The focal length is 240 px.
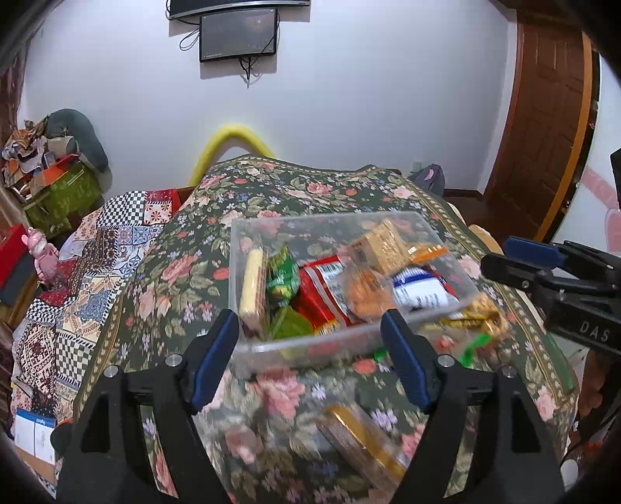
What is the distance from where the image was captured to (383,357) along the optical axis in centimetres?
22.6

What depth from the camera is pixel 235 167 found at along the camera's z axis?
1.796 feet

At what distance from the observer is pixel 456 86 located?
3.802 ft

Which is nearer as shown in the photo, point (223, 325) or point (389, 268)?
point (223, 325)

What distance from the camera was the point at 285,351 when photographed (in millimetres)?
171

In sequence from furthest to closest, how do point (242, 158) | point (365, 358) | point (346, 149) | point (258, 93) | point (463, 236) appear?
point (346, 149)
point (258, 93)
point (242, 158)
point (463, 236)
point (365, 358)

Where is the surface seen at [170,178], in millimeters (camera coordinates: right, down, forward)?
(-871, -445, 1242)

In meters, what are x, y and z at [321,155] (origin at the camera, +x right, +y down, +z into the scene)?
(0.065, -0.589, 1.400)

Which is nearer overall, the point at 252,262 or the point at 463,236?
the point at 252,262

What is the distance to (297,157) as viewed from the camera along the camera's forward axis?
1.372 m

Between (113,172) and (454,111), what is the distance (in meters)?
2.391

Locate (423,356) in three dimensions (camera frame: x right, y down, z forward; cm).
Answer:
(4.1, 3.9, 7.4)

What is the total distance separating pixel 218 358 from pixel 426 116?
177.3cm

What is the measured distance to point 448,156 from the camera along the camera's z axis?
1.559m

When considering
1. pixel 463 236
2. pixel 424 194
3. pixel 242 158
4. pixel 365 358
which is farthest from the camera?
pixel 242 158

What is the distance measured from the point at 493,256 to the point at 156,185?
5.331ft

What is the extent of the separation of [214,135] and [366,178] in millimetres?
1003

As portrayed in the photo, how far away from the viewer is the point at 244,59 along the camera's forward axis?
2.963 ft

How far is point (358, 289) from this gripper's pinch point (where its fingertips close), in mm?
85

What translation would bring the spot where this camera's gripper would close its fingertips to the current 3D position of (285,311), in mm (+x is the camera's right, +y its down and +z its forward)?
(-23, 20, 77)

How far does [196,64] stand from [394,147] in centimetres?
134.3

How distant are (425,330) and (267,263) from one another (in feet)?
0.575

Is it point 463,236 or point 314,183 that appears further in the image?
point 314,183

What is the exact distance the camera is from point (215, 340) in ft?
0.273

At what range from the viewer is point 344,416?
15.3cm

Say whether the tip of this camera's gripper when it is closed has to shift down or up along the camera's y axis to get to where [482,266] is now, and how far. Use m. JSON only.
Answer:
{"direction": "up", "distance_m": 0.024}

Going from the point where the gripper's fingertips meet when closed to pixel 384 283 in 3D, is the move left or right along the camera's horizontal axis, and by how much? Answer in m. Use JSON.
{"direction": "right", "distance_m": 0.069}
